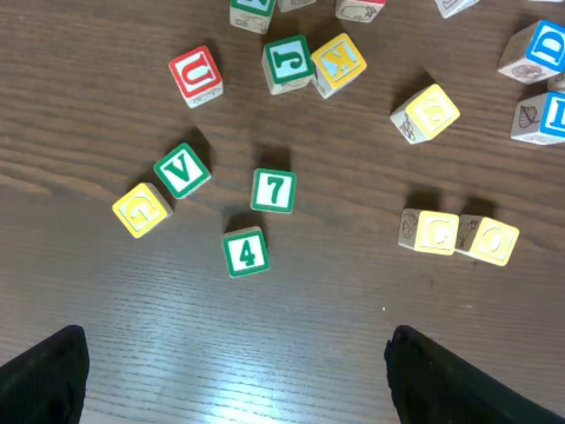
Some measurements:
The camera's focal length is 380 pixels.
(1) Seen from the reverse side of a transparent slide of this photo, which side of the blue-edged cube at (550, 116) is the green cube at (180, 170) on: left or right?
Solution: right
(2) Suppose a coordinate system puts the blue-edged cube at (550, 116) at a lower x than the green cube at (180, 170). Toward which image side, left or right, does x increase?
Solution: left
